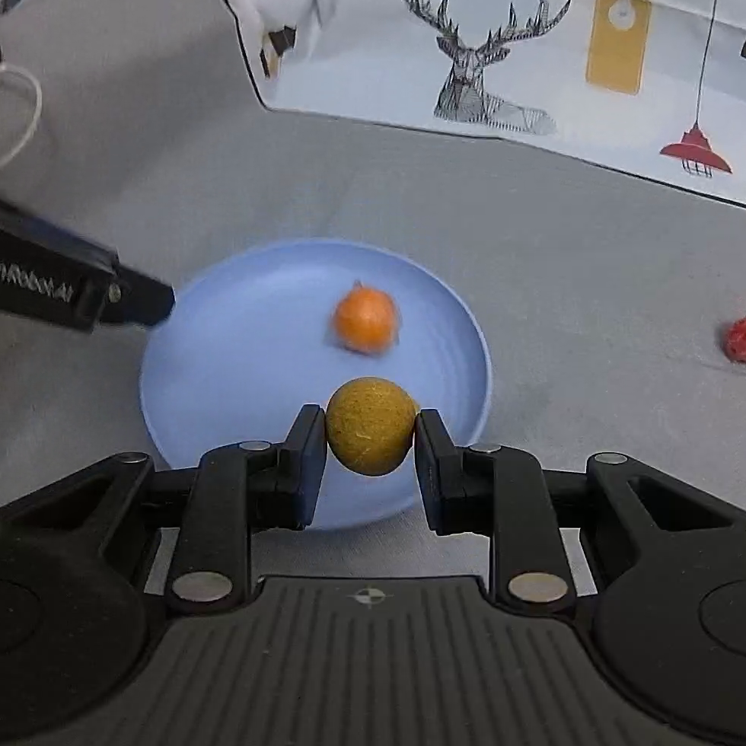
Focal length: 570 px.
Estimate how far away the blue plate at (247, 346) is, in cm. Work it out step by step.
Physical span ≈ 20.2 cm
Opposite edges: (143, 361), (482, 334)
Span in the image = √((482 − 143)² + (361 − 334)²) = 340 px
Depth = focal length × physical span / span in the image = 570 × 20.2 / 340 = 33.9 cm
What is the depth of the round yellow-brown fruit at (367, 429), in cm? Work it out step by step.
Physical span ≈ 2.4 cm
Opposite edges: (359, 473), (378, 378)
Span in the image = √((378 − 359)² + (473 − 378)²) = 97 px
Depth = focal length × physical span / span in the image = 570 × 2.4 / 97 = 14.1 cm
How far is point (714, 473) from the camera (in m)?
0.283
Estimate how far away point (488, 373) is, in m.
0.312
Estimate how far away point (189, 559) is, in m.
0.062
